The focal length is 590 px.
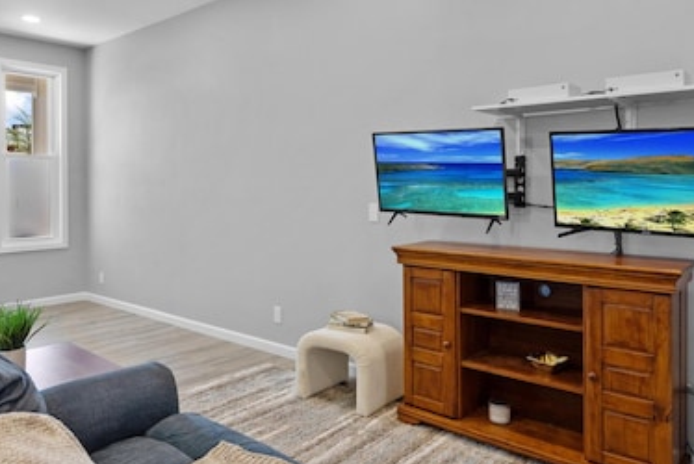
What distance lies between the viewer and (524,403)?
305cm

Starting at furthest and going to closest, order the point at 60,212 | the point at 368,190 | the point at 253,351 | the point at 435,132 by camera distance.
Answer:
the point at 60,212, the point at 253,351, the point at 368,190, the point at 435,132

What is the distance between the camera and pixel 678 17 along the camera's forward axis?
2.52m

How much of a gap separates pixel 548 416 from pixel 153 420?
1.92 metres

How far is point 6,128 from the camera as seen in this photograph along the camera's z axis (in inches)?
224

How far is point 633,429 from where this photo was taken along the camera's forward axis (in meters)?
2.41

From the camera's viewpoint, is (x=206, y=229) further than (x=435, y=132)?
Yes

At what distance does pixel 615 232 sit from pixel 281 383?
219 cm

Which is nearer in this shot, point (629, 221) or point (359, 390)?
point (629, 221)

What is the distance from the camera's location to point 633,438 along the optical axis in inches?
94.9

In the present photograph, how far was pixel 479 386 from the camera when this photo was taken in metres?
3.14

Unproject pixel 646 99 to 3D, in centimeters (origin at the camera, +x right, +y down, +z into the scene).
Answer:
(131, -58, 254)

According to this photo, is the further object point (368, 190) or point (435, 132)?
point (368, 190)

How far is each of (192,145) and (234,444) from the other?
3610 millimetres

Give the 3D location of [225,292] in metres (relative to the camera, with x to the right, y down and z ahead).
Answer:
(-0.99, 0.48, 4.79)

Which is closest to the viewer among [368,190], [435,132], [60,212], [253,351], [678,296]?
[678,296]

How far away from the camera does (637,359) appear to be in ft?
7.79

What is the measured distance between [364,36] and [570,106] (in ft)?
4.84

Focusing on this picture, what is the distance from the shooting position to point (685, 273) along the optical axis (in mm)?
2398

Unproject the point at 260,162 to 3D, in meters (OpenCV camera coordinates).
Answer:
(-0.65, -0.53, 4.40)

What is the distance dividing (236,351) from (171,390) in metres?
2.47

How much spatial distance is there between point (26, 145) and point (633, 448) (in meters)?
5.88

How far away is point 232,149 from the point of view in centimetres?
461
